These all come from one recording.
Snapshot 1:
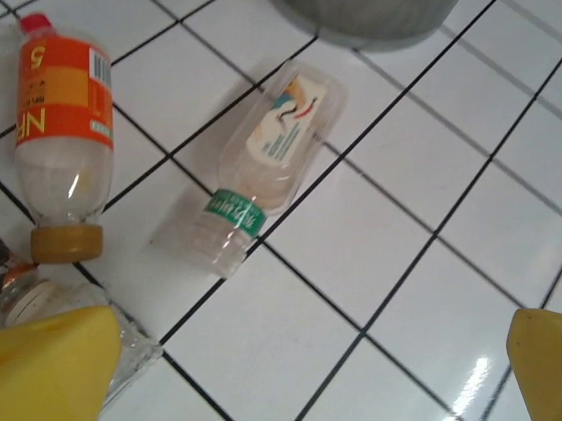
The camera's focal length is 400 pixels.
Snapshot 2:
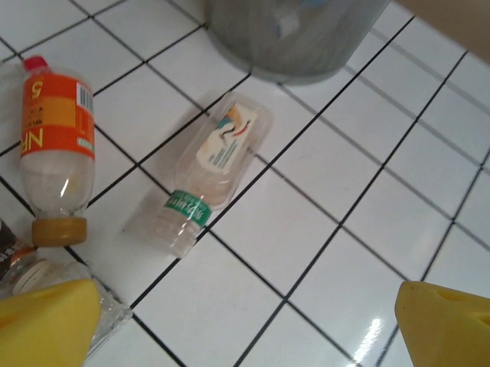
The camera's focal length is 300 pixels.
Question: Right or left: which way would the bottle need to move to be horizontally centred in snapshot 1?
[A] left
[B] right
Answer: [B]

